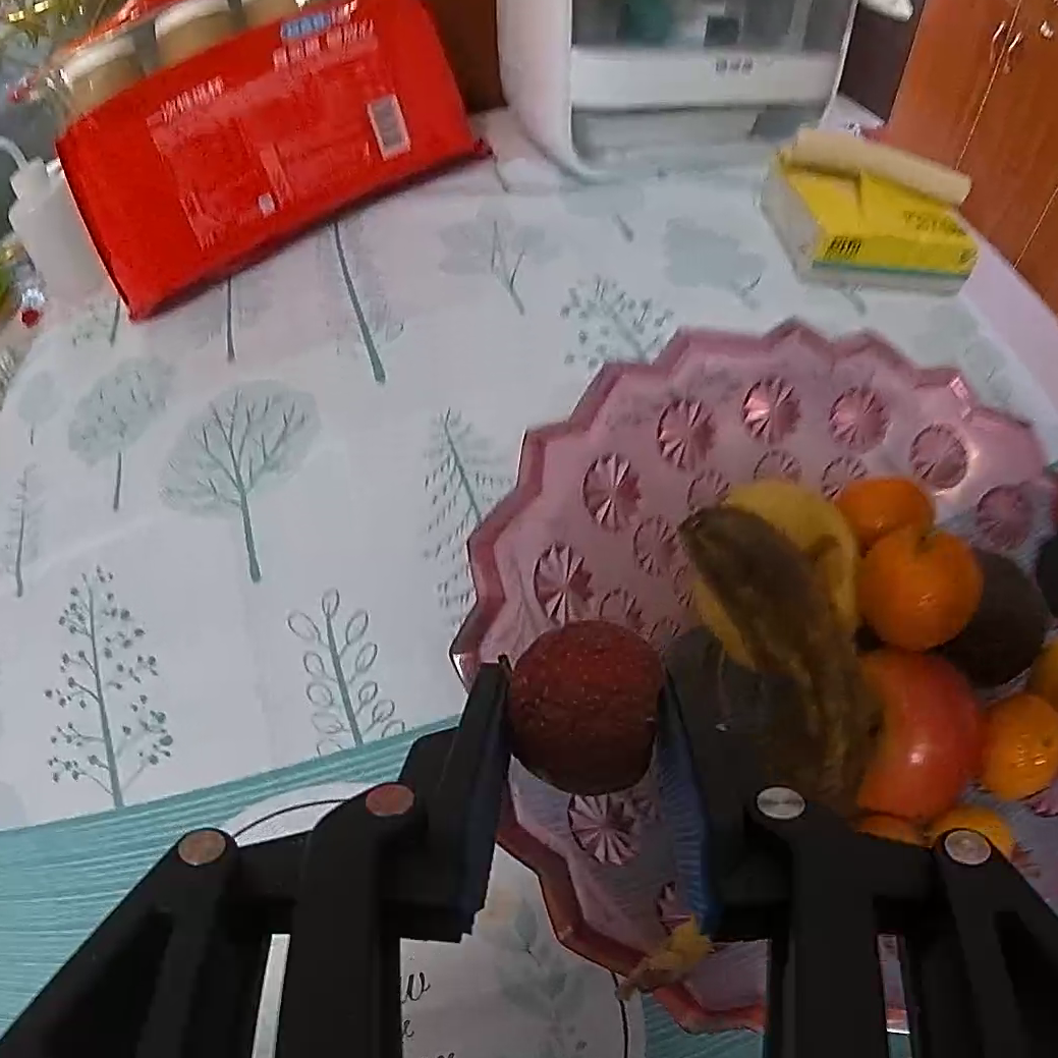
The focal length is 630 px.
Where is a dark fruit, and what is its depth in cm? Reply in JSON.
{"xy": [586, 683], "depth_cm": 10.4}
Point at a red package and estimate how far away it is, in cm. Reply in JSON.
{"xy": [229, 151], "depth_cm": 30.1}
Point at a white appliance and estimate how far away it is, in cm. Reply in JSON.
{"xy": [710, 72], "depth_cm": 33.5}
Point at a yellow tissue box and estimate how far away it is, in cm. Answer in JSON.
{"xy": [862, 228], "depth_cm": 32.9}
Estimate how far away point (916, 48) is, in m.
1.333
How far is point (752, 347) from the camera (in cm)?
24.9
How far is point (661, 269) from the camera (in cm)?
36.8
